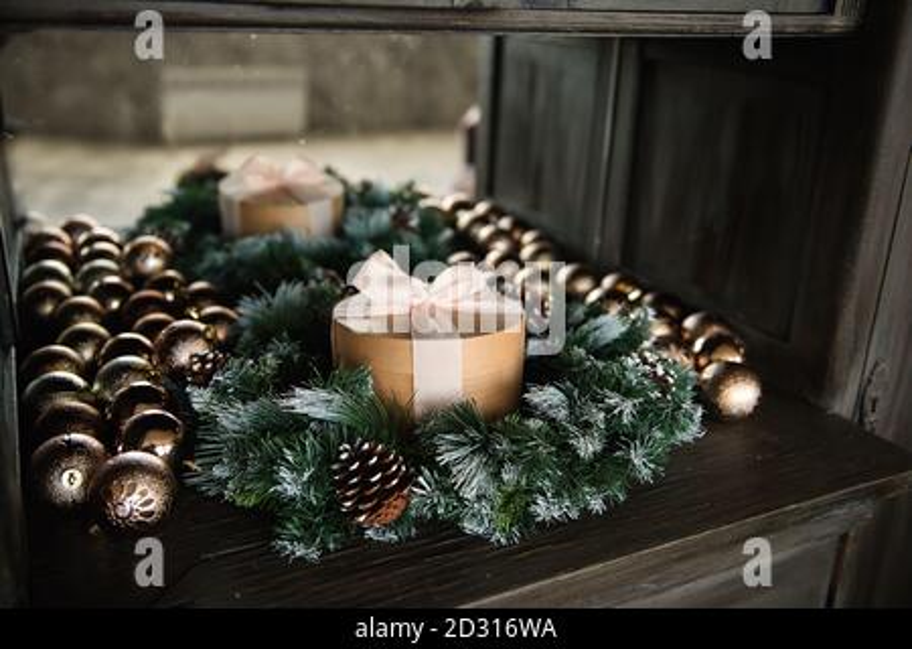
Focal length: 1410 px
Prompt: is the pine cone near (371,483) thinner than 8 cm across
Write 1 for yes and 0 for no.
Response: 1

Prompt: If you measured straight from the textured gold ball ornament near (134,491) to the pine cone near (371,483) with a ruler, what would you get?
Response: 16.8 cm

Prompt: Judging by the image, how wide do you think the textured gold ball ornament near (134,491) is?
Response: 6.0 cm

